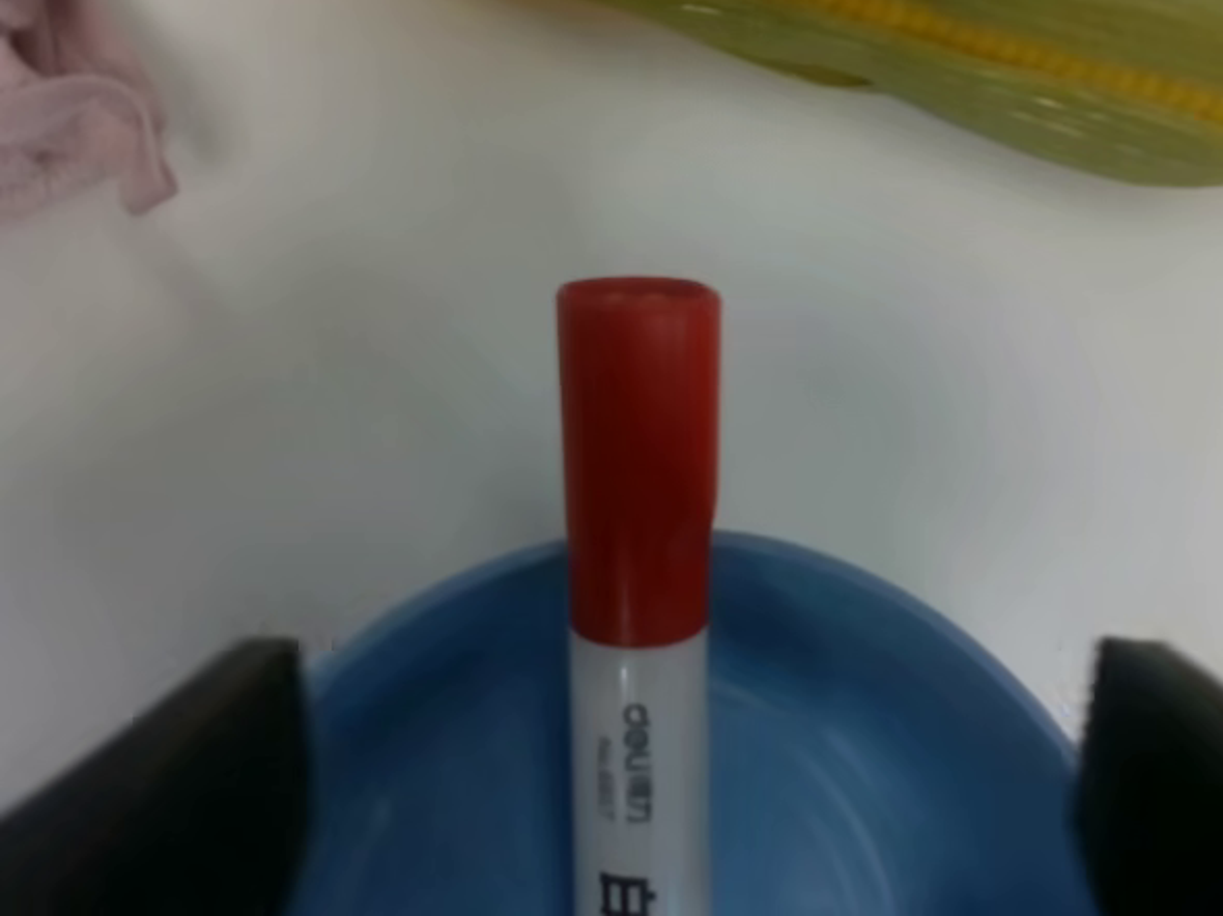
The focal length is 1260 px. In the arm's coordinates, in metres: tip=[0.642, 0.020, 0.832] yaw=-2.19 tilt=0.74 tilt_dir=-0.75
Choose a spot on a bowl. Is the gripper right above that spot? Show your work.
Bowl: at (896, 780)
Where the gripper would land: (596, 786)
Gap right in the picture ≈ 0.043 m
Gap up in the picture ≈ 0.000 m
Picture right, in the arm's axes = (cos(yaw), sin(yaw)) = (cos(-2.19), sin(-2.19)) = (-0.580, -0.814)
Picture up, in the arm's axes = (-sin(yaw), cos(yaw)) = (0.814, -0.580)
Move = gap right × picture right + gap up × picture up = 0.043 × (-0.580, -0.814) + 0.000 × (0.814, -0.580) = (-0.025, -0.035) m
New position = tip + move = (0.642, 0.020) + (-0.025, -0.035) = (0.617, -0.015) m
Length of the move = √((-0.025)² + (-0.035)²) = 0.043 m
Lined up (within 0.02 m)? 0.043 ≥ 0.02, so no
